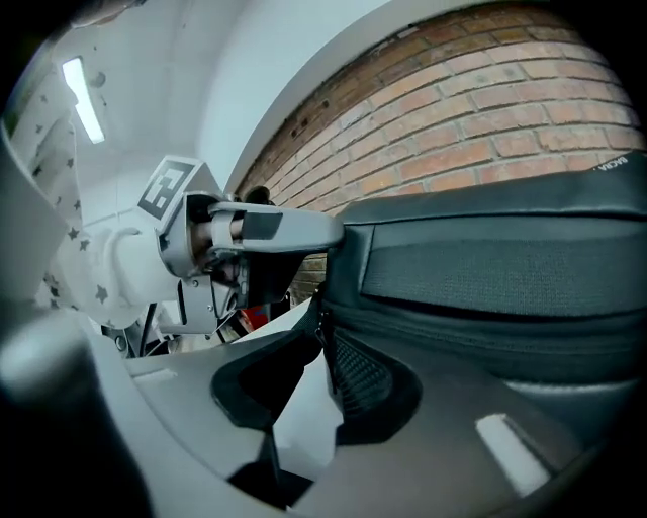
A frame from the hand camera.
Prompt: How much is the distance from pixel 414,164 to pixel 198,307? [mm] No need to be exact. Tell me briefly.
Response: approx 472 mm

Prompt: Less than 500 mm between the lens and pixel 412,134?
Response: yes

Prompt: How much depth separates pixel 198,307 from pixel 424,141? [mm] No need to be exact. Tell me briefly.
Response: Depth difference is 173 mm.

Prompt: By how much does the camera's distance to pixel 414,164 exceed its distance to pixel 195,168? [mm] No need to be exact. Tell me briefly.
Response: It's 222 mm farther away.

